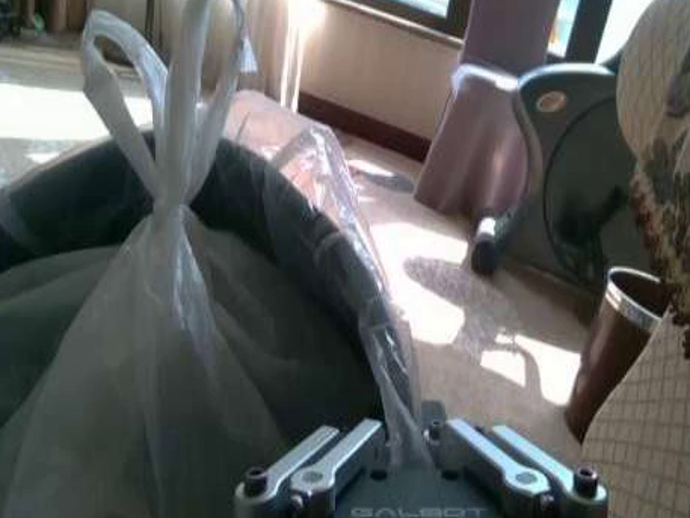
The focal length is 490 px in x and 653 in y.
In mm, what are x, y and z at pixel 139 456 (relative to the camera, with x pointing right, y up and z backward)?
(-62, -45, -154)

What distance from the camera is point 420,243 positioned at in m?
1.61

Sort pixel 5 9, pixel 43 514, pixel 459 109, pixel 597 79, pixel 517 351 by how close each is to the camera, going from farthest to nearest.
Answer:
pixel 5 9, pixel 459 109, pixel 597 79, pixel 517 351, pixel 43 514

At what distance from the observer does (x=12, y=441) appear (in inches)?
6.65

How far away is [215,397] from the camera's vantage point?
16.5cm

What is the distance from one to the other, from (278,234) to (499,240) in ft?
5.07

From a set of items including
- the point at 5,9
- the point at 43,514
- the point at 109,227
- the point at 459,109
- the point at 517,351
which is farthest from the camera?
the point at 5,9

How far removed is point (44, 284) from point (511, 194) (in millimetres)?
1860

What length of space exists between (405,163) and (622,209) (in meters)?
1.09

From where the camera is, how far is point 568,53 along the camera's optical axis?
2376 millimetres

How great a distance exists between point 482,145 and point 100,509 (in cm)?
188.2

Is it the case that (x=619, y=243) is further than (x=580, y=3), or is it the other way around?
(x=580, y=3)

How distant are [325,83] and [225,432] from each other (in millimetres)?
2544

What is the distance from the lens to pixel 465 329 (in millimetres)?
1223

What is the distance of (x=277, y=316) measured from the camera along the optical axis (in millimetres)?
191

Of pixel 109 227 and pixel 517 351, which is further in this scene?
pixel 517 351

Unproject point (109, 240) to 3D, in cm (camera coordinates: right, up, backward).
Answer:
(-10.7, 0.6, -23.1)

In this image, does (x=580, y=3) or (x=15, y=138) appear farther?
(x=580, y=3)

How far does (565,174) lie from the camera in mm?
1539

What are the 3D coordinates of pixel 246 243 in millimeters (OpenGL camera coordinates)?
(-40, 5, -208)

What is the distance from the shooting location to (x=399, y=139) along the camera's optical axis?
253.0 centimetres

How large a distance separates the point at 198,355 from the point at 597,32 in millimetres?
2642

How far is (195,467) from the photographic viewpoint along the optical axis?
158 mm
